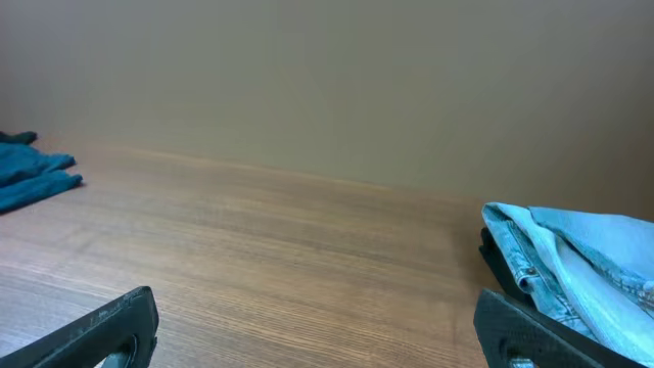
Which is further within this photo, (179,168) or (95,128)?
(95,128)

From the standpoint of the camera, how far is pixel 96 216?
0.471m

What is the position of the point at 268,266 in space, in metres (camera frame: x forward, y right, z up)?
(0.395, -0.066, -0.100)

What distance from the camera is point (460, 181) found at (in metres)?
0.590

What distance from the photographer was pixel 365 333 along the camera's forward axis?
0.315m

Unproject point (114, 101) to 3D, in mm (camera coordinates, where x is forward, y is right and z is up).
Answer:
(690, -439, 170)

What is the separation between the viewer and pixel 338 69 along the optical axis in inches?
21.99

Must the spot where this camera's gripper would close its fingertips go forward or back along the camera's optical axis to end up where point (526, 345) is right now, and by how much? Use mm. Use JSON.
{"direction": "back", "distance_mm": 21}

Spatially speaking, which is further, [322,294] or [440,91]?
[440,91]

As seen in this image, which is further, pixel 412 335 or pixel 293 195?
pixel 293 195

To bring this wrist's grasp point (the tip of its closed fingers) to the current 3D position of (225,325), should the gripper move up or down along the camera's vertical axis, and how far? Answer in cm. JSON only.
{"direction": "down", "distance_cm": 10.1}

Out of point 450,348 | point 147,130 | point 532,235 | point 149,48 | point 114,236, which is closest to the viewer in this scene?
point 450,348

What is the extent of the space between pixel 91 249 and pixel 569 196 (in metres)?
0.720

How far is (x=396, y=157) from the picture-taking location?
60.0 cm

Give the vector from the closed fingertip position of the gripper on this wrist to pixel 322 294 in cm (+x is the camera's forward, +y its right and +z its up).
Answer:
(26.3, -0.2, -8.6)

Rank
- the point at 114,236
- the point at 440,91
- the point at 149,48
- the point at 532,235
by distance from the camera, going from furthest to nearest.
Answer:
the point at 149,48 → the point at 440,91 → the point at 114,236 → the point at 532,235

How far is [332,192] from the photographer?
58.1 centimetres

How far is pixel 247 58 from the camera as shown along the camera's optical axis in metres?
0.587

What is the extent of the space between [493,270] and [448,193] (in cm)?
21.5

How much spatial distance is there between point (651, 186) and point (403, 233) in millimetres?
413

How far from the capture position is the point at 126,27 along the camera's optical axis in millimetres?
615

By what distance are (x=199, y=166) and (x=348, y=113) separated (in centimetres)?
31.1

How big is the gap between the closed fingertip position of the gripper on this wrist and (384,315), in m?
0.268

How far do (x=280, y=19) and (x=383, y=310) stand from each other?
470mm

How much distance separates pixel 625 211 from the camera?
54.6 centimetres

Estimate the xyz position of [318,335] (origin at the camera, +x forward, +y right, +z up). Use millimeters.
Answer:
(310, -5, -143)

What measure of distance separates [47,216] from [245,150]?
1.079 feet
